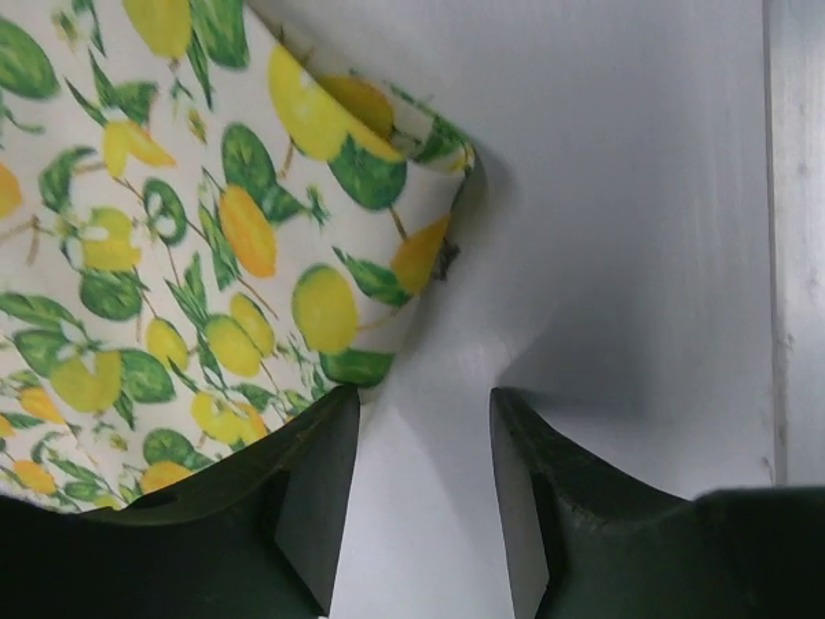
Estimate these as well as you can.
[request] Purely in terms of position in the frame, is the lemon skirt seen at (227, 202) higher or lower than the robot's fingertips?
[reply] higher
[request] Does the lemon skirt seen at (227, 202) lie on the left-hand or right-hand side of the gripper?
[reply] left
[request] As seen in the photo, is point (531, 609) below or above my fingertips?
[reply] below
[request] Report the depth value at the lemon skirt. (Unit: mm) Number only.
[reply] 137
